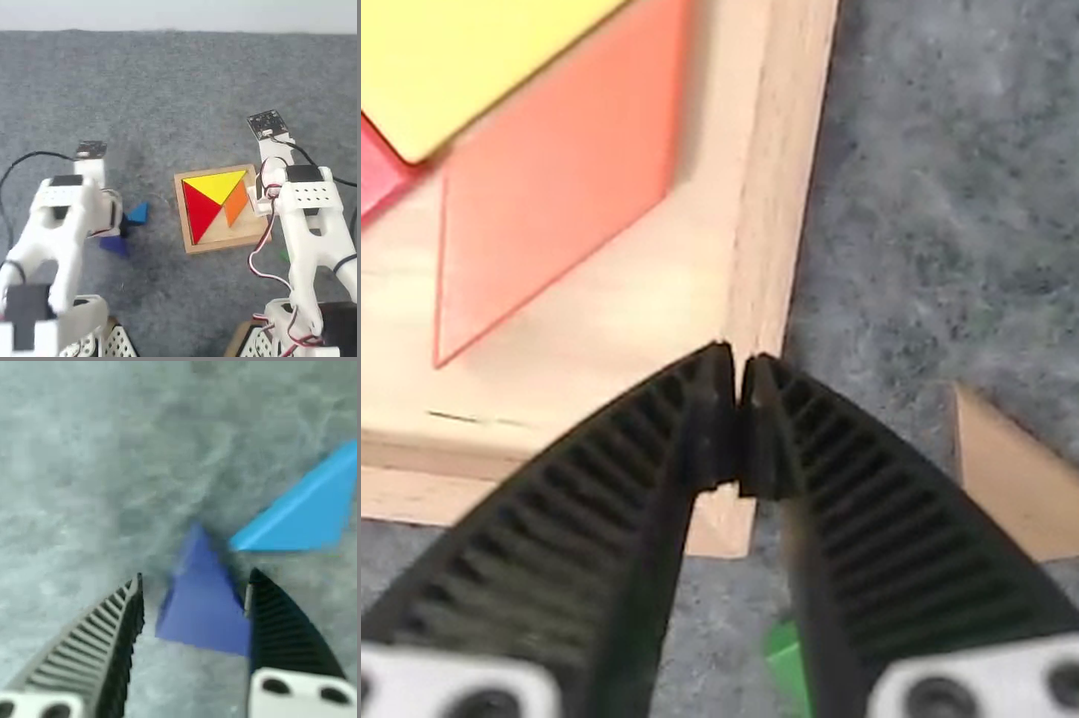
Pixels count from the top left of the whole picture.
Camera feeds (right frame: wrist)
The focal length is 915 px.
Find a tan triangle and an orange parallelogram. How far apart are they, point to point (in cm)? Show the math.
Tan triangle: pixel (1033, 484), depth ≈ 16.4 cm
Orange parallelogram: pixel (567, 159), depth ≈ 15.2 cm
Difference across the image ≈ 9.8 cm
Depth difference = 16.4 − 15.2 = 1.2 cm
Total distance = √(difference across the image² + depth difference²) = √(9.8² + 1.2²) = 9.9 cm
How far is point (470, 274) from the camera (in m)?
0.154
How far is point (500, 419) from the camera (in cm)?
16.5
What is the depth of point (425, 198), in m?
0.156
